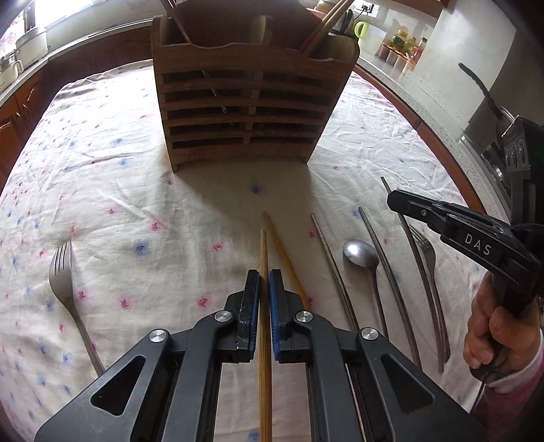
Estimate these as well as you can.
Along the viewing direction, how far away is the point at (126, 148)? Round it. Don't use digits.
Seven inches
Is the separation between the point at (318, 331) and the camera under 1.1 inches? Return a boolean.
False
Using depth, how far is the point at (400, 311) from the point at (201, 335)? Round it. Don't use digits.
Seven inches
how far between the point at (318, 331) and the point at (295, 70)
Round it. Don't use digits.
Six inches
